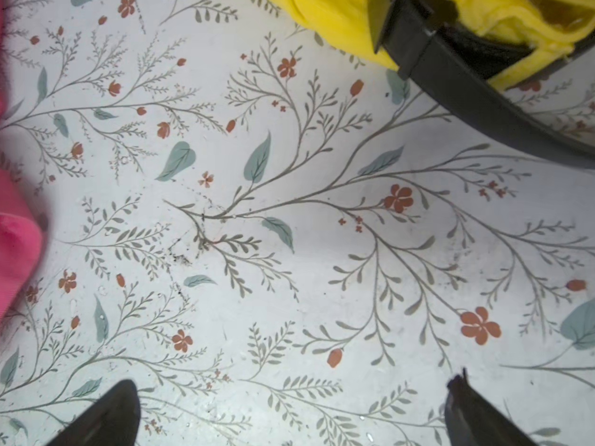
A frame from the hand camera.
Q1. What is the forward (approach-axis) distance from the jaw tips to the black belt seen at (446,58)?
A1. 9.4 centimetres.

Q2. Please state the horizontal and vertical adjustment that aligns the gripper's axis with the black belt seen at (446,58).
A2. Right: 6.7 centimetres / up: 8.5 centimetres.

